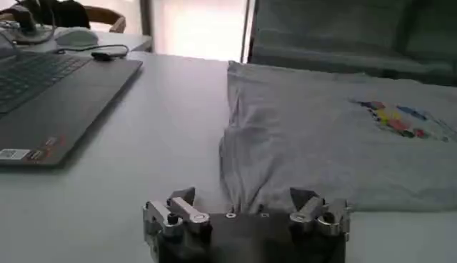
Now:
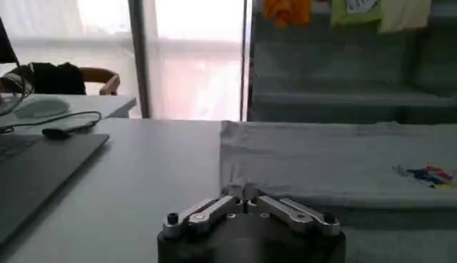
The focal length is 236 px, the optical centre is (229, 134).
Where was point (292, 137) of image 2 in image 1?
[283, 77]
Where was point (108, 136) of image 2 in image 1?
[141, 62]
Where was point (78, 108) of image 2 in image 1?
[106, 42]
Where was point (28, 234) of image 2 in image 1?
[113, 110]
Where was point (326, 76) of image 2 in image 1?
[324, 35]
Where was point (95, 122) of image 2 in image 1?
[126, 52]
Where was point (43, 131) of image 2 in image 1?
[92, 54]
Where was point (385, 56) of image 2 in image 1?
[382, 21]
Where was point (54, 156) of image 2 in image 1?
[108, 71]
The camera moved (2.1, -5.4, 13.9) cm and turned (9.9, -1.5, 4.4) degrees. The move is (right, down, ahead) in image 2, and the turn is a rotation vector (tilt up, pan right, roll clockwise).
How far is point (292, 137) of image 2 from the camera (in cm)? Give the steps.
Same point in image 1: (283, 77)
Lens distortion: small
Without the rotation = (283, 77) rotated by (-9.9, 1.5, -4.4) degrees = (285, 114)
Shift in y = 114 - 137 = -23 px
Pixels from centre = 114 - 134 = -20 px
Depth = (focal length * move down - pixels from centre * move ahead) / shift = (236 * (-5.4) - (-20) * 13.9) / (-23) = (-1274.4 - (-278)) / (-23) = -996.4 / (-23) = 43.3 cm
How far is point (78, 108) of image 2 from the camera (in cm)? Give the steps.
Same point in image 1: (106, 42)
Lens distortion: small
Without the rotation = (106, 42) rotated by (-9.9, 1.5, -4.4) degrees = (114, 96)
Shift in x = 114 - 78 = 36 px
Pixels from centre = 114 - 229 = -115 px
Depth = (focal length * move right - pixels from centre * move ahead) / shift = (236 * 2.1 - (-115) * 13.9) / 36 = (495.6 - (-1598.5)) / 36 = 2094.1 / 36 = 58.2 cm
